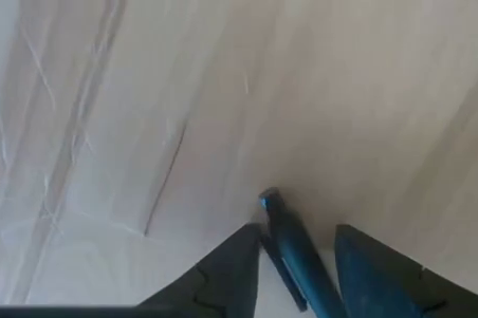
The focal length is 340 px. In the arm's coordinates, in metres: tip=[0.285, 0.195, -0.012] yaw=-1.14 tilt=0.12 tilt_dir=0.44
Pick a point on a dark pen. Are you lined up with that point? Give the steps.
Dark pen: pixel (283, 228)
Where the gripper would land: (299, 247)
Error right in the picture ≈ -0.006 m
Error up in the picture ≈ 0.011 m
Picture right, in the arm's axes = (cos(yaw), sin(yaw)) = (cos(-1.14), sin(-1.14)) = (0.418, -0.909)
Picture up, in the arm's axes = (-sin(yaw), cos(yaw)) = (0.909, 0.418)
Move = error right * picture right + error up * picture up = -0.006 * (0.418, -0.909) + 0.011 * (0.909, 0.418) = (0.007, 0.010) m
Goal = tip + move = (0.285, 0.195) + (0.007, 0.010) = (0.292, 0.205) m
Length of the move = sqrt(0.007^2 + 0.010^2) = 0.012 m
Lined up (within 0.02 m)? 0.012 < 0.02, so yes
